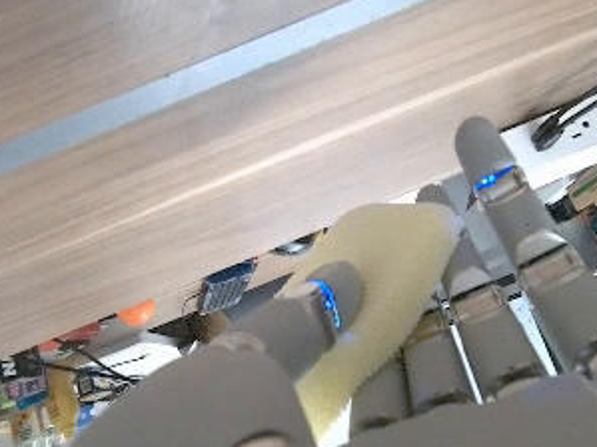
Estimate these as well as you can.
(1) Estimate the real-world distance between the spot at column 22, row 170 and the spot at column 566, row 64. (in centimetres) Digits only.
Solution: 37.6
(2) Along the viewing direction, how far away is the spot at column 478, row 98, in centimetres? Digits only.
Solution: 34.8
(3) need distance the spot at column 382, row 186 to the spot at column 220, row 2
(in centimetres) Digits only.
Solution: 26.3
(4) In this image, is the spot at column 382, row 186 over 100 centimeters away from the camera? Yes or no?
Solution: no
(5) How far off is the spot at column 566, row 64 from whoever took this picture, in centimetres? Digits only.
Solution: 34.8
(6) what's the real distance the spot at column 448, row 40 to the spot at column 478, row 98
(in centimetres) Digits only.
Solution: 9.2
(7) is the spot at column 448, row 40 closer than 50 centimeters to the camera
Yes or no?
Solution: yes
(8) Estimate how far from the lens the spot at column 300, row 78 is. (in centimetres) Digits only.
Solution: 25.9
